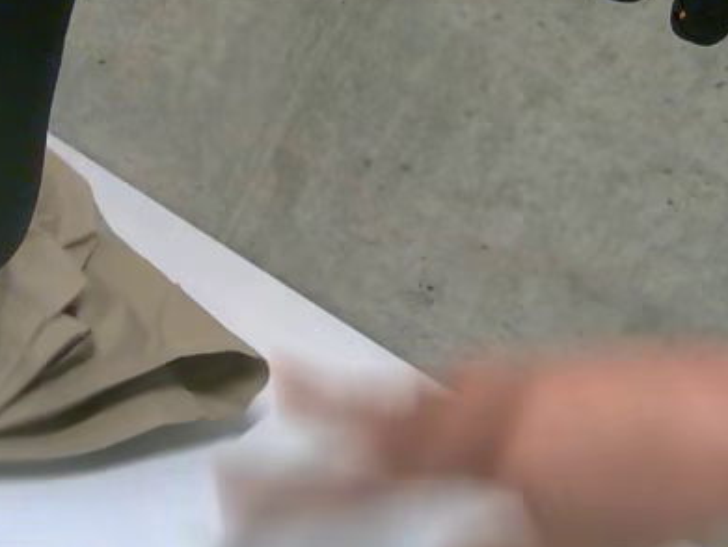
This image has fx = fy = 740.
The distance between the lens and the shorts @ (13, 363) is 15.7in.
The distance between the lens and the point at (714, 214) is 24.6in.
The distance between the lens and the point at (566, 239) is 26.3in.
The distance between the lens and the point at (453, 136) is 26.8in.
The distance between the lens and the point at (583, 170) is 25.6in.
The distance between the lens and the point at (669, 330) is 26.0in.
